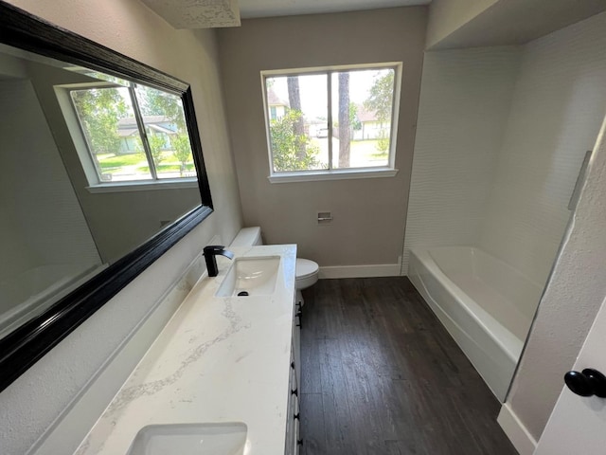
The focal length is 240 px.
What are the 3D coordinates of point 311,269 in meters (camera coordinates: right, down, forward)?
(0.08, 0.39, 2.22)

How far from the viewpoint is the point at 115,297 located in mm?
802

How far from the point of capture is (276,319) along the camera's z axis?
1.03 meters

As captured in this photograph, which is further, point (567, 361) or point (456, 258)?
point (456, 258)

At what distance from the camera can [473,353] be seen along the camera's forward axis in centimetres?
168

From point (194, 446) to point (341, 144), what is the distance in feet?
7.61

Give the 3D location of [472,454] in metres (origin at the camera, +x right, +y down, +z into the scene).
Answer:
(0.88, 1.17, 1.23)

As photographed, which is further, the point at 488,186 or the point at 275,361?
the point at 488,186

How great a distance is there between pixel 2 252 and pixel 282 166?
211 cm

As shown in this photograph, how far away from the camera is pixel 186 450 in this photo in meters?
0.65

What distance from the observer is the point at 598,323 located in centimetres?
58

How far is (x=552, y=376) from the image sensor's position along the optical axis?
3.45ft

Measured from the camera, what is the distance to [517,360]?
132 centimetres

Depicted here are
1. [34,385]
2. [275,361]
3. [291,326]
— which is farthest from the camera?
[291,326]

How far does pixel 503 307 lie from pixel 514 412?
1.13m

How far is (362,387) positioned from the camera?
1.58 metres

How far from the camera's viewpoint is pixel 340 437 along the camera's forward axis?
1.32 meters

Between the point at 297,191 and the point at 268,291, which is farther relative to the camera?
the point at 297,191

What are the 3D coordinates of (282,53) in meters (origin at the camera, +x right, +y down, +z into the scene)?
(-0.17, -1.48, 2.03)

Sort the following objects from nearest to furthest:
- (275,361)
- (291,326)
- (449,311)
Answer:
1. (275,361)
2. (291,326)
3. (449,311)

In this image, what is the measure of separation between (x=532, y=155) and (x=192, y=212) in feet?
8.42

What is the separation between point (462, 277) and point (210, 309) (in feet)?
8.22

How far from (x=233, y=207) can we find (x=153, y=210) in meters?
1.15
